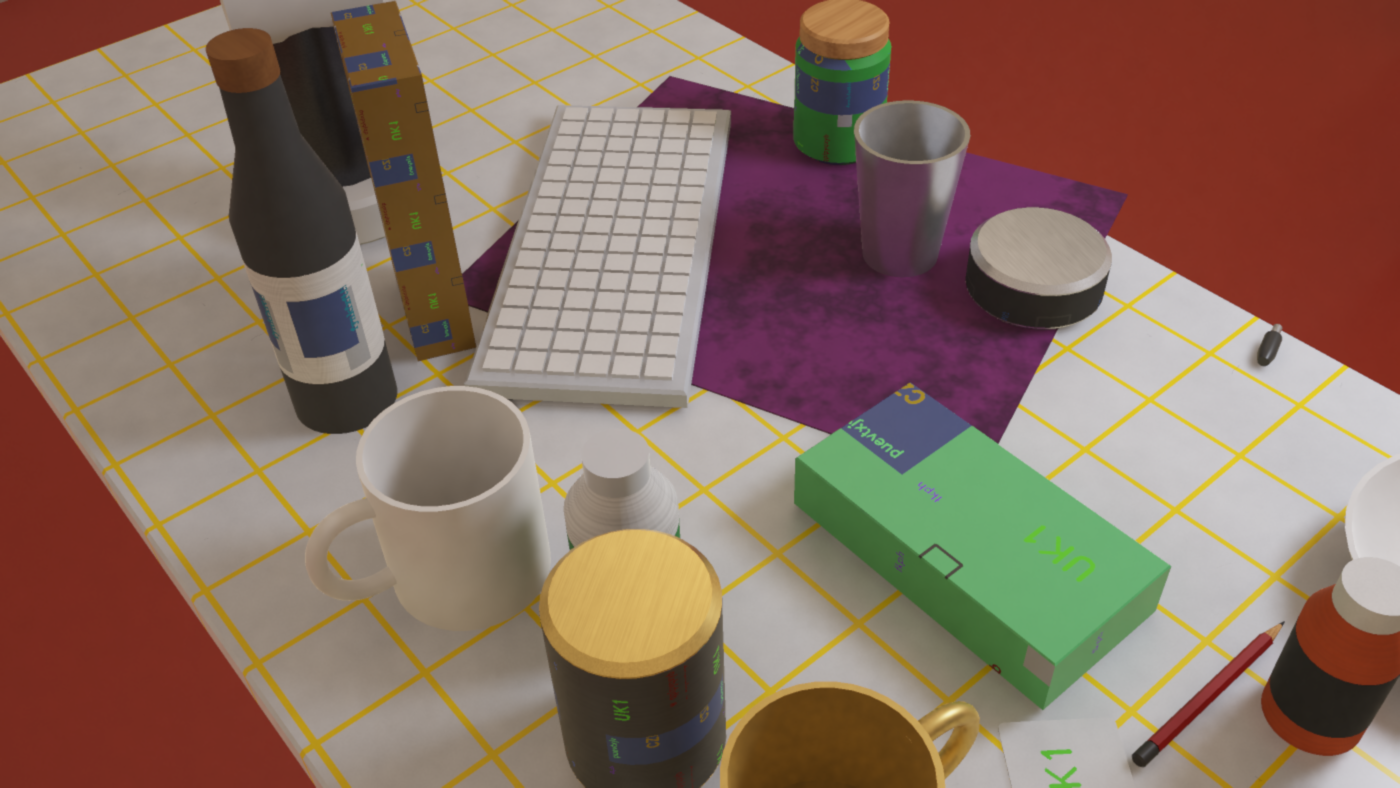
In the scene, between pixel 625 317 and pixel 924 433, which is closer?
pixel 924 433

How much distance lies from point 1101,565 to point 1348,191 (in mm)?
2041

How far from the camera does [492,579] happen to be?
625 millimetres

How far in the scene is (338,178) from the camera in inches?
33.83

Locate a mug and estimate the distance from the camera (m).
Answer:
[844, 741], 0.553 m

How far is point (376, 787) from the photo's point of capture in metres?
0.59

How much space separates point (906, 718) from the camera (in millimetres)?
515

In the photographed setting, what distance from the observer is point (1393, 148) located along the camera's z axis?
2.44m

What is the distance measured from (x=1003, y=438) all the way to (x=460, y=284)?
32.4 cm

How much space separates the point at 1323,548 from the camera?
2.188ft

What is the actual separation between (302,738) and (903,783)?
0.28 m

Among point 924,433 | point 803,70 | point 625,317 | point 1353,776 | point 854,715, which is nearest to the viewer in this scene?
point 854,715

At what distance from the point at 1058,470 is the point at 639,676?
12.27 inches

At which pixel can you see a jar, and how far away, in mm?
(838, 76), 868 mm

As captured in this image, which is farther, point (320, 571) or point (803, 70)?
point (803, 70)

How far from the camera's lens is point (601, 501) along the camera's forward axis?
1.891 feet

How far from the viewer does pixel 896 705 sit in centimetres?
51.9

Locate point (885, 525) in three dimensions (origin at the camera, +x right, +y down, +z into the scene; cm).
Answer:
(9.1, 6.4, 63.7)

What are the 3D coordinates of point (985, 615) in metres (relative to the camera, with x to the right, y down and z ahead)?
(0.132, 0.102, 0.601)
